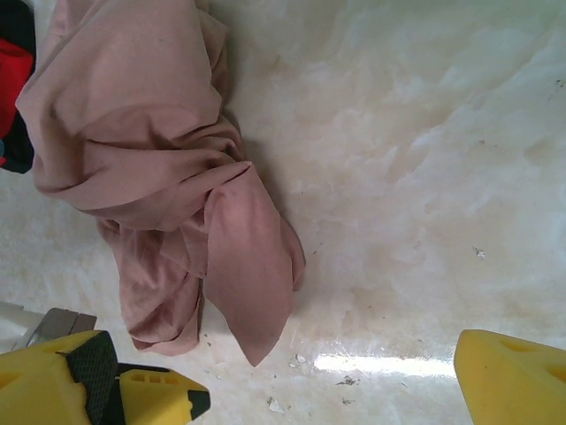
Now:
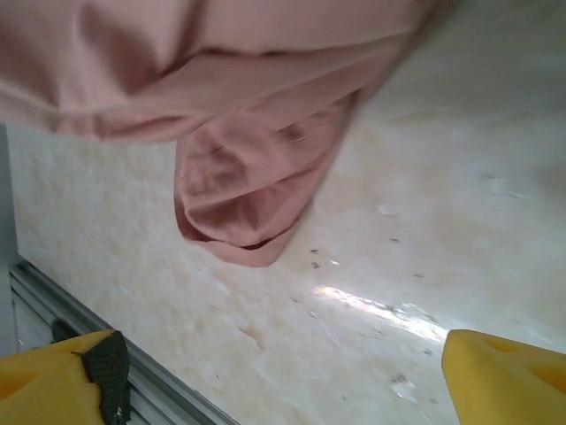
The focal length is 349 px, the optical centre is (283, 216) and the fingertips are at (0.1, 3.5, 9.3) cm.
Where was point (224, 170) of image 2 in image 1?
[141, 297]
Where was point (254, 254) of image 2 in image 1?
[178, 342]
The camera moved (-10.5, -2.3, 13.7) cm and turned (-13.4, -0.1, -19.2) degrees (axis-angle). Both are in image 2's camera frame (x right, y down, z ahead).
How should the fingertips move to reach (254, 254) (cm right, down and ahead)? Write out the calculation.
Match in image 1: (178, 342)
Lens distortion: small
With the camera's turn undone = (178, 342) rotated by (13.4, 0.1, 19.2) degrees = (162, 218)
Disparity in x = 162 - 254 = -92 px
Pixels from centre = 162 - 283 = -121 px
Depth = (focal length × move right - pixels from centre × move ahead) / disparity = (349 × (-10.5) - (-121) × 13.7) / (-92) = (-3664.5 - (-1657.7)) / (-92) = -2006.8 / (-92) = 21.8 cm
Right of the camera = (x - centre x) × depth / focal length = (254 - 283) × 21.8 / 349 = -1.8 cm
Down from the camera = (y - centre y) × depth / focal length = (254 - 216) × 21.8 / 349 = 2.4 cm
Offset = (right, down, depth) - fingertips = (-1.8, 2.4, 21.8) - (0.1, 3.5, 9.3) = (-1.9, -1.1, 12.5) cm
Is that point where the fingertips would close? no
